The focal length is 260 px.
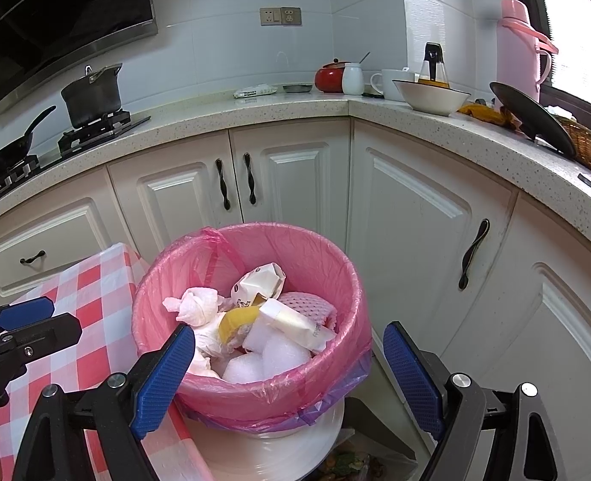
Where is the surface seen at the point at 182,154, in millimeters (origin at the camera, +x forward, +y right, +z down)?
(523, -247, -194)

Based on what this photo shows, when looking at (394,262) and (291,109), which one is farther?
(394,262)

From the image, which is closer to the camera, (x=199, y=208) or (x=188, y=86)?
(x=199, y=208)

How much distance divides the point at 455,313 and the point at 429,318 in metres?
0.083

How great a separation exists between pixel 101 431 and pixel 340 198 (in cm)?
71.5

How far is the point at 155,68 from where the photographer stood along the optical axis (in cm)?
79.1

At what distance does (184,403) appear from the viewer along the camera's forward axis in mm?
208

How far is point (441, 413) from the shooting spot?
5.8cm

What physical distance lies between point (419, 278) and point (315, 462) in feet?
1.283

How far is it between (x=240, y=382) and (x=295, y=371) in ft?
0.384

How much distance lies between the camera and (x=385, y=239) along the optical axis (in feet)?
1.963

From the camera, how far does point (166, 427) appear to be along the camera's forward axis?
0.612 feet

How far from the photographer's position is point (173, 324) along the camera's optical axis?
0.955ft

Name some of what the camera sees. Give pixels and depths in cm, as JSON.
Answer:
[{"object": "pink bag", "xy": [322, 270], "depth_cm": 32.5}, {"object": "bin", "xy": [271, 441], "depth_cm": 28.8}]

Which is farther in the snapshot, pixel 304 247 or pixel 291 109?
pixel 291 109

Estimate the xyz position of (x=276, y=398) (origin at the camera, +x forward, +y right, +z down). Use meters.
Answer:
(0.162, -0.013, 0.112)

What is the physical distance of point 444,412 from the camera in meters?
0.058

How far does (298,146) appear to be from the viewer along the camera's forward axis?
60.2 cm
